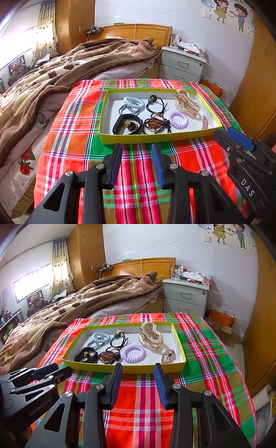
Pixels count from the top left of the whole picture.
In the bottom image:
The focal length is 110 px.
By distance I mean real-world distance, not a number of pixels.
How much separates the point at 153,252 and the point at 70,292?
1879 millimetres

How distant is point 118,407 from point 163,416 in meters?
0.078

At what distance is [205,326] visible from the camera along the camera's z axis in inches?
12.34

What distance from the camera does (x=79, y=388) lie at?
0.595 feet

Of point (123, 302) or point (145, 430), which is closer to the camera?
point (145, 430)

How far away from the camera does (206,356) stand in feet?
0.708

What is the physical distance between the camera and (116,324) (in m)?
0.312

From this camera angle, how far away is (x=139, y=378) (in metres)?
0.199

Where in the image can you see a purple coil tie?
(133,353)

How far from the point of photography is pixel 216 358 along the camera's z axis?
0.679 feet

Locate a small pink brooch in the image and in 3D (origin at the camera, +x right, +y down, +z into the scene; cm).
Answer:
[168,355], at (7.0, 3.6, 22.5)

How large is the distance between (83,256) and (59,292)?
1.031 metres

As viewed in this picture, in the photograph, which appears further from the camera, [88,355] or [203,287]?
[203,287]

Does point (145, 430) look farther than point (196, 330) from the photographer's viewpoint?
No

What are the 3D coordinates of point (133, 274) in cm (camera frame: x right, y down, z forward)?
(-4.7, -96.3, 135.4)

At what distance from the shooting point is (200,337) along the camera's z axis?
0.277 metres

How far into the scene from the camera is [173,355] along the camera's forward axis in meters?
0.230

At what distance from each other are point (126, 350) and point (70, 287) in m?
2.614

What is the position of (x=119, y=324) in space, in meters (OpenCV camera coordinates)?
(-0.052, -0.044, 0.312)

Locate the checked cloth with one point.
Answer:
[206,348]
